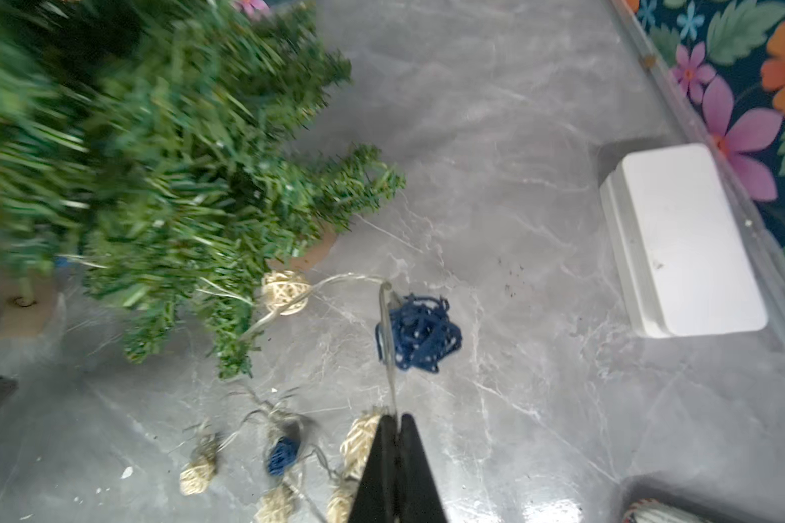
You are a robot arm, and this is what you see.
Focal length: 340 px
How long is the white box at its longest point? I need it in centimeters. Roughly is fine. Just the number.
14
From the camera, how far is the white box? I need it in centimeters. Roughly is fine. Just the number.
25
